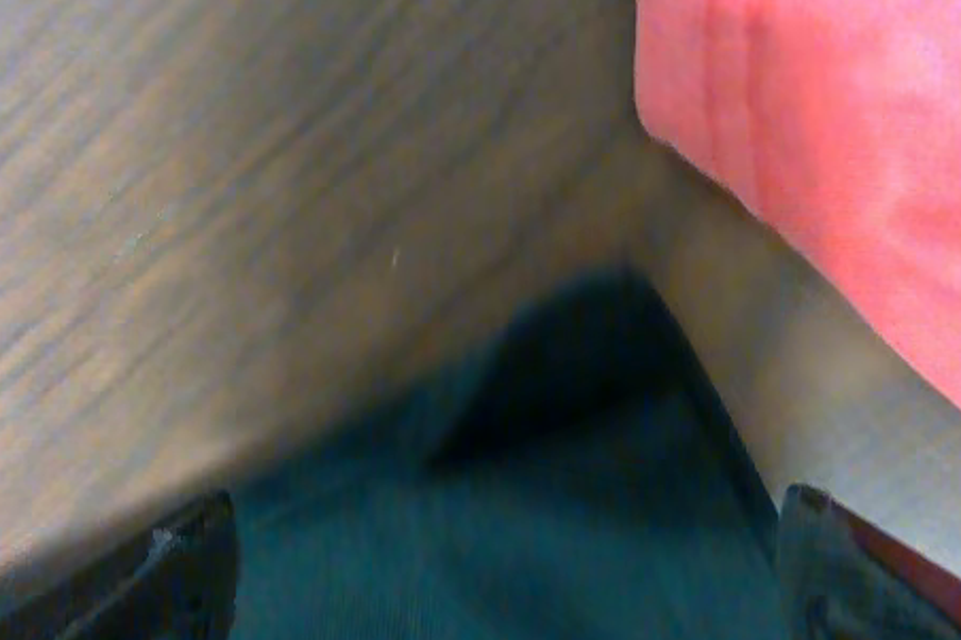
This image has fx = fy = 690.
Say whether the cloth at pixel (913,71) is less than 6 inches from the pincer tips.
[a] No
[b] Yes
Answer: b
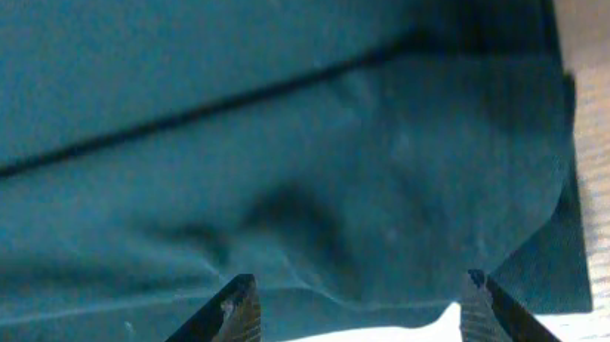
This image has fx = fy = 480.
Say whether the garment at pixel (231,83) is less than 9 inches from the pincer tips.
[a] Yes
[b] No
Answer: a
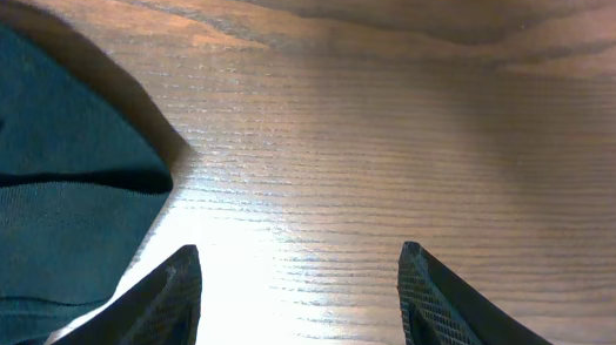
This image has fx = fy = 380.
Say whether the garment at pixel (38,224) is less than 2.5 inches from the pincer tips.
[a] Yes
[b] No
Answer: b
